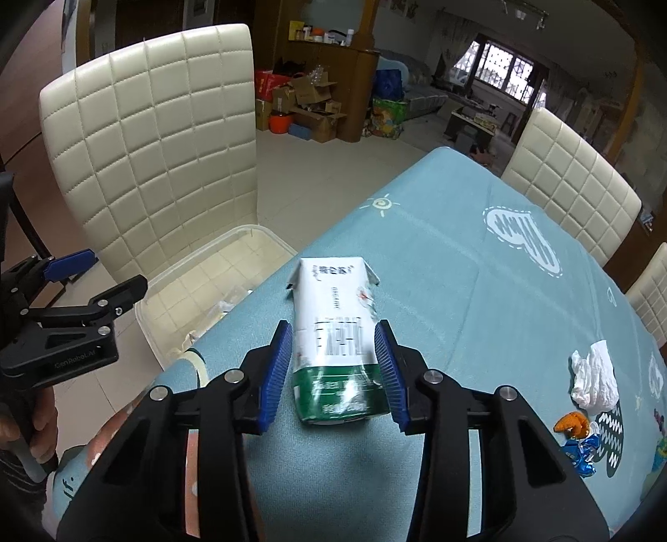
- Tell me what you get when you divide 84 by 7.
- Dividing 84 by 7 gives 12.
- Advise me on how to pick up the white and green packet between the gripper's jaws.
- Grip both sides gently, without crushing it.
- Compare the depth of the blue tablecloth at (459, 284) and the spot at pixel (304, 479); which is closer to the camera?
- The spot at pixel (304, 479)
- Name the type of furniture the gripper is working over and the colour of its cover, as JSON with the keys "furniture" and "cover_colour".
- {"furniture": "table", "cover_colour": "blue"}
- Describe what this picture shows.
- A black gripper with blue-tipped jaws reaches toward a packet on a covered dining table, with cream quilted chairs around it and a cluttered living space behind.
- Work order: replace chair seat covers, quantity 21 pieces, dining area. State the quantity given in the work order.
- 21 pieces
